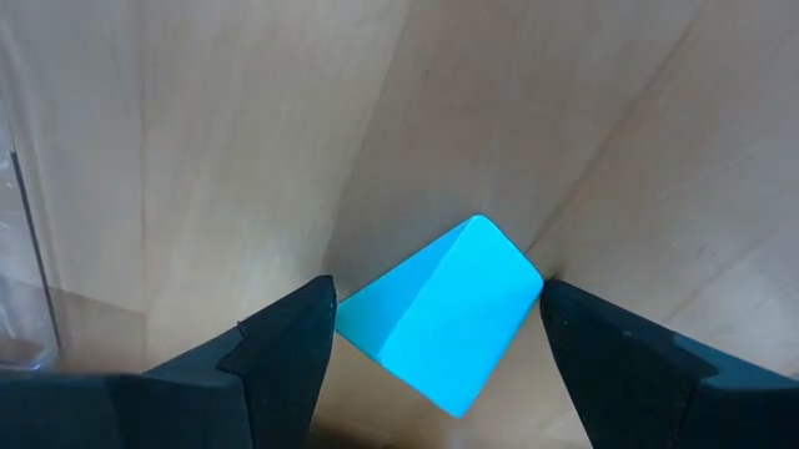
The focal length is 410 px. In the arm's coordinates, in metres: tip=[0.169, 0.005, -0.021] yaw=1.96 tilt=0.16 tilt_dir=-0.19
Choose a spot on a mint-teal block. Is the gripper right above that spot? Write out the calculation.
Mint-teal block: at (440, 317)
Spot straight below the gripper: (440, 299)
Offset right in the picture ≈ 0.000 m
Offset up in the picture ≈ 0.005 m (measured in the arm's xy plane; from this camera angle, the point appears below the landing spot)
Picture right, in the arm's axes = (cos(yaw), sin(yaw)) = (cos(1.96), sin(1.96)) = (-0.379, 0.925)
Picture up, in the arm's axes = (-sin(yaw), cos(yaw)) = (-0.925, -0.379)
Move = offset right · picture right + offset up · picture up = 0.000 · (-0.379, 0.925) + 0.005 · (-0.925, -0.379) = (-0.005, -0.002) m
New position = tip + move = (0.169, 0.005) + (-0.005, -0.002) = (0.164, 0.003) m
Distance to move = √((-0.005)² + (-0.002)²) = 0.005 m
Lined up (within 0.02 m)? 0.005 < 0.02, so yes
